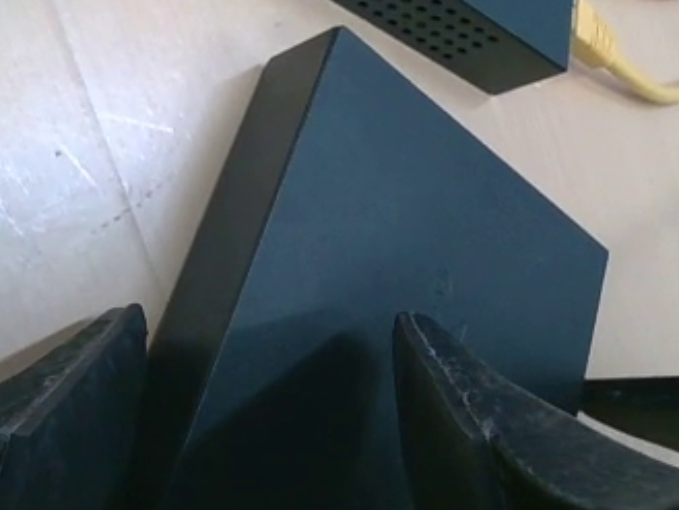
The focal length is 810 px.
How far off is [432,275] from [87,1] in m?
0.085

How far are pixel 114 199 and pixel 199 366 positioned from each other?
0.039 meters

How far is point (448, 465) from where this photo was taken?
106mm

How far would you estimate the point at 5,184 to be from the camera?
0.137m

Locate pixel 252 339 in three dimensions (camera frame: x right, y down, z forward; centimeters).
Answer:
(-1.5, 1.4, 13.4)

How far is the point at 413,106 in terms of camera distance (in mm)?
164

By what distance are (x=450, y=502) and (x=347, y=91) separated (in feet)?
0.263

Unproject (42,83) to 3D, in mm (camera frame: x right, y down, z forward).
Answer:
(-54, -31, 143)

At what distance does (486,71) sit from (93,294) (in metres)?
0.121

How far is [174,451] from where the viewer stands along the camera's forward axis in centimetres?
12.6

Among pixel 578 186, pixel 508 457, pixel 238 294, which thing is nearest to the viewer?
pixel 508 457

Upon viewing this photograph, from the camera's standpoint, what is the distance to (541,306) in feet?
0.607

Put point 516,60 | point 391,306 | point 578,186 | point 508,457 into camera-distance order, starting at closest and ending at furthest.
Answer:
1. point 508,457
2. point 391,306
3. point 516,60
4. point 578,186

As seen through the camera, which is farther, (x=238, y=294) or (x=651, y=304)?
(x=651, y=304)

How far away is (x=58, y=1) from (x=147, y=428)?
8.0 cm

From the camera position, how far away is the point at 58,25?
5.74 inches

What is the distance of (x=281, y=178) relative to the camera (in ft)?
0.465

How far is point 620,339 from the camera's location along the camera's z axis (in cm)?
25.2

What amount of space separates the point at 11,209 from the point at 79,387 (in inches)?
1.72

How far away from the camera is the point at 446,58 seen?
209 mm

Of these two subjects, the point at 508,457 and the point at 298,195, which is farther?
the point at 298,195

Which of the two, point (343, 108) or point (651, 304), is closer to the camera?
point (343, 108)

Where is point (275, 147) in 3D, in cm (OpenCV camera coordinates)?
(-1.2, -2.0, 14.9)
